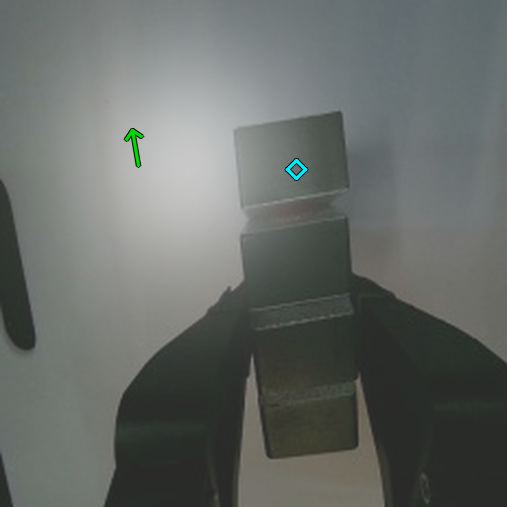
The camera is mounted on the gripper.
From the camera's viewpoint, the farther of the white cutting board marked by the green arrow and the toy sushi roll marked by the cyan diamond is the white cutting board.
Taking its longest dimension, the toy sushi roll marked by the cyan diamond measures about 3 centimetres.
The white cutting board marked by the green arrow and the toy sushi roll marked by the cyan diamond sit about 11 centimetres from each other.
